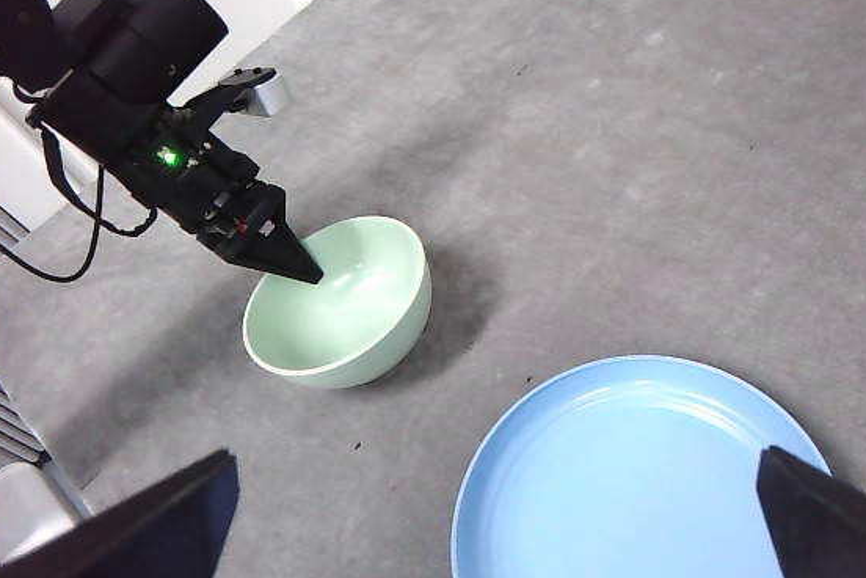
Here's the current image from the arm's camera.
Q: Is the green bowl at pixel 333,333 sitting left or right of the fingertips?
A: left
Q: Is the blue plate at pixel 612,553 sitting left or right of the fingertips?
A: right
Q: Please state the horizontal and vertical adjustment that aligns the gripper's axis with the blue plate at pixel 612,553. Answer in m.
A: 0.061m to the right / 0.190m down
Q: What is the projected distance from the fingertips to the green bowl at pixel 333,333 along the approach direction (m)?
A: 0.376m
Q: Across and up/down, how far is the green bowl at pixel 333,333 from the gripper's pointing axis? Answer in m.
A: 0.122m to the left / 0.140m down
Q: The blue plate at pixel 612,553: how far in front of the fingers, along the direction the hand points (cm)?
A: 19.9cm
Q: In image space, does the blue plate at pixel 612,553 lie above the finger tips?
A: no
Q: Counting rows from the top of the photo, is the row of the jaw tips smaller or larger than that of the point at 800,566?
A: smaller
